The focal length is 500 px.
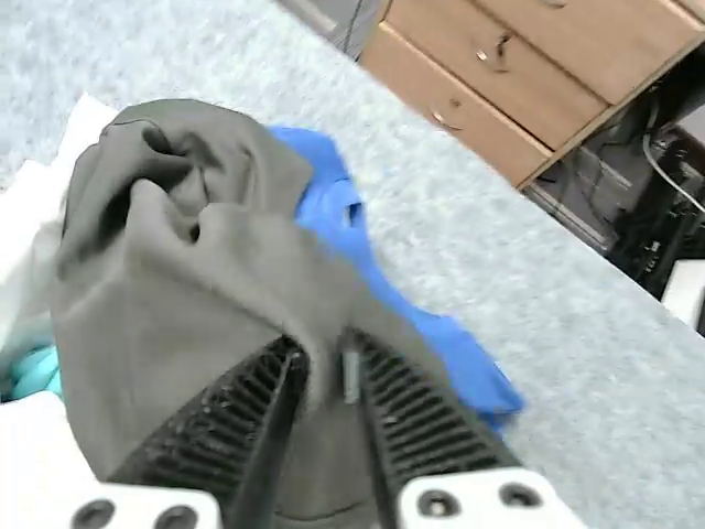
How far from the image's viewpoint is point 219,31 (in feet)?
1.270

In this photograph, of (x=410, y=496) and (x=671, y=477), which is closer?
(x=410, y=496)

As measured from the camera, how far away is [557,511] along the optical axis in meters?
0.072

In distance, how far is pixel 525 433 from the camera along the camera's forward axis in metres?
0.321

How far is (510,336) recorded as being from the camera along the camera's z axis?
13.56 inches

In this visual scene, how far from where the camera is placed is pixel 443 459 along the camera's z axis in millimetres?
84

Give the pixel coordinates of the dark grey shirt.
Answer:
[187, 266]

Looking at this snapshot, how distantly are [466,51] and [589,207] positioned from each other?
1.608 feet

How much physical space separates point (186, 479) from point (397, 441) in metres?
0.035

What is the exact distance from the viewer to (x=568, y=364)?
0.343 meters

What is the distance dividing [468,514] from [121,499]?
0.049 m

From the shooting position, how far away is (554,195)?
1.163m

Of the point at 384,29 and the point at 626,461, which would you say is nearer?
the point at 626,461

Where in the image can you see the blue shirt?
(440, 343)

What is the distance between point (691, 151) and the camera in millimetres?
1060

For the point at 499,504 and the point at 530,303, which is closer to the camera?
the point at 499,504

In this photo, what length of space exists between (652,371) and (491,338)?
119 millimetres

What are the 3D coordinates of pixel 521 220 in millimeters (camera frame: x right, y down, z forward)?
(137, -28, 379)

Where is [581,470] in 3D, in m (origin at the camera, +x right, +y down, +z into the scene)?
(0.153, 0.135, 0.318)
